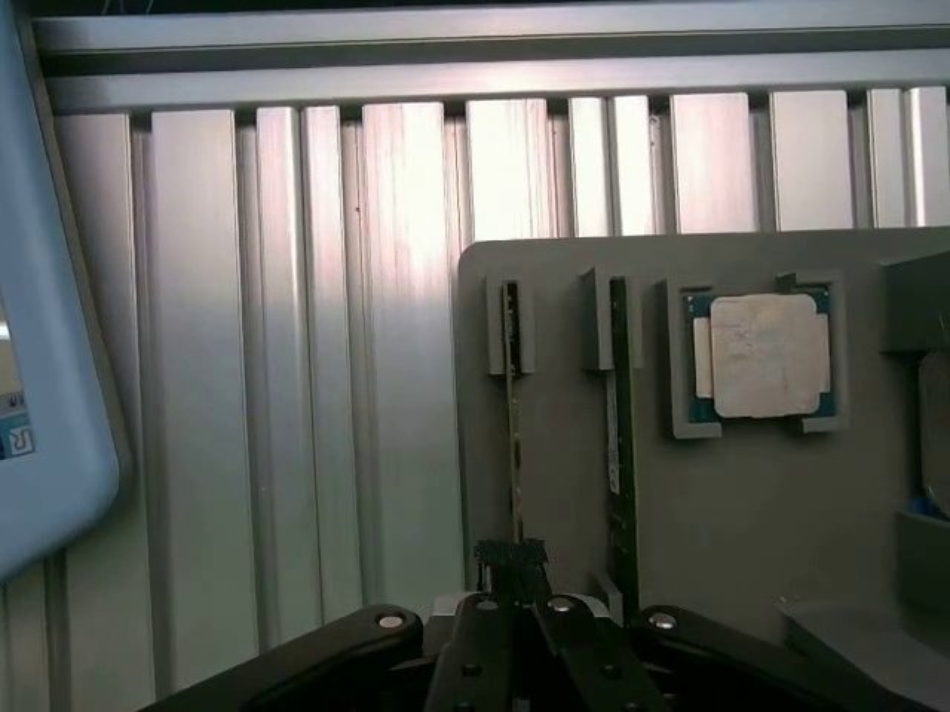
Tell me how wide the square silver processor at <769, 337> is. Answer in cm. 4.3 cm.
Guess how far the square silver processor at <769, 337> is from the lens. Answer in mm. 205 mm.
